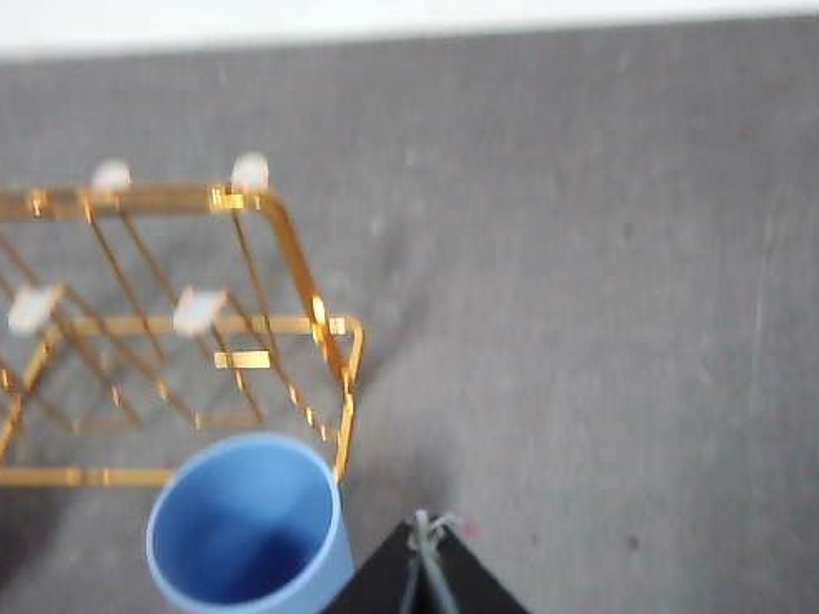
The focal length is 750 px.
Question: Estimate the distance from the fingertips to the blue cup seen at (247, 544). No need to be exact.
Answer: Approximately 11 in.

